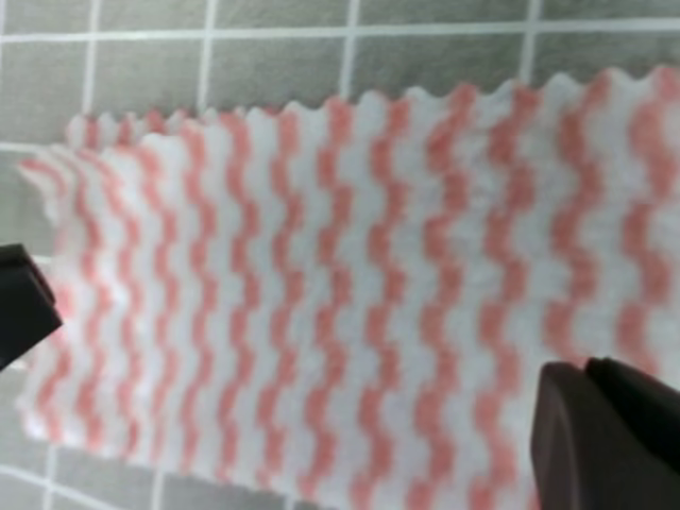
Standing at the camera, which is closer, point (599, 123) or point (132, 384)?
point (599, 123)

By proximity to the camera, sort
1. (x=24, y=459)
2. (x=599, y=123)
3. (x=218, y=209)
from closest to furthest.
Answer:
(x=599, y=123), (x=218, y=209), (x=24, y=459)

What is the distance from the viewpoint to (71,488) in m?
0.23

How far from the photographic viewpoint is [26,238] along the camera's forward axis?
9.16 inches

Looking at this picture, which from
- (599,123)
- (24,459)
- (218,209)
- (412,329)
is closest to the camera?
(599,123)

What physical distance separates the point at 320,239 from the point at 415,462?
66 millimetres

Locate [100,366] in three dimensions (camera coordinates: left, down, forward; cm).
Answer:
(7.6, 3.1, 21.8)

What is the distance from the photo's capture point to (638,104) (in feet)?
0.48

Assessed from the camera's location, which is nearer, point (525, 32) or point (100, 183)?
point (525, 32)

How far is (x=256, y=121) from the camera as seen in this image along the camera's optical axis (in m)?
0.19

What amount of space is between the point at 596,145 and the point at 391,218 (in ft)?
0.17

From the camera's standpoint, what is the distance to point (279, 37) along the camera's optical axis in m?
0.18

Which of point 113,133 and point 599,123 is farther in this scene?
point 113,133

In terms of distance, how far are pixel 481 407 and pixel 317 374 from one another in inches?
1.83

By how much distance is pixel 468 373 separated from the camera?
16.5 cm

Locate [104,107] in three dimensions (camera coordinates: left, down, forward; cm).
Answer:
(7.3, -5.5, 21.4)

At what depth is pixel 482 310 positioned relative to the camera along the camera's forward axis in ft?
0.53

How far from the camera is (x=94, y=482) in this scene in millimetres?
223

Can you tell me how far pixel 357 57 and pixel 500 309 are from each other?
0.08 meters

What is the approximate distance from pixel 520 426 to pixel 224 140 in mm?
115

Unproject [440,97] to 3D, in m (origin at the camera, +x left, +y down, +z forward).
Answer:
(-0.029, -0.045, 0.165)

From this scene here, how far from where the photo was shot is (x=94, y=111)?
0.22m

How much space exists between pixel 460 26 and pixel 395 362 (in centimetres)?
8.8
